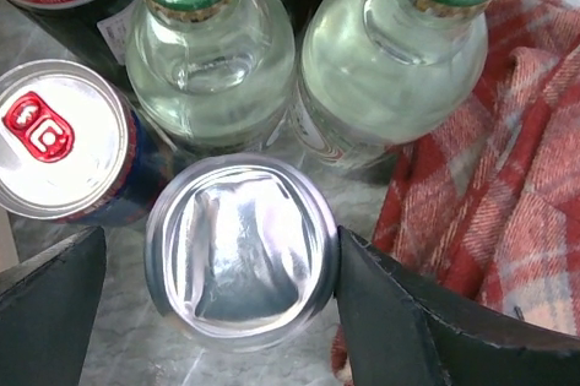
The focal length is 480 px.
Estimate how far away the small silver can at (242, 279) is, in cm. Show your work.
True size ≈ 5.4 cm
Edge pixels: (242, 153), (242, 351)
Size in pixels = 351 - 153 = 198 px
Depth = focal length × true size / size in pixels = 480 × 5.4 / 198 = 13.1 cm
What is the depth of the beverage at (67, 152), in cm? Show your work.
True size ≈ 4.9 cm
Edge pixels: (25, 216), (111, 88)
Size in pixels = √((111 - 25)² + (216 - 88)²) = 154 px
Depth = focal length × true size / size in pixels = 480 × 4.9 / 154 = 15.3 cm
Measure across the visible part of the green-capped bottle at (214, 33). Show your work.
True size ≈ 5.6 cm
Edge pixels: (131, 33), (292, 33)
Size in pixels = 292 - 131 = 161 px
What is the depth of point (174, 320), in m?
0.132
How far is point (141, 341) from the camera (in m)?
0.273
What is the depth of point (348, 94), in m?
0.171
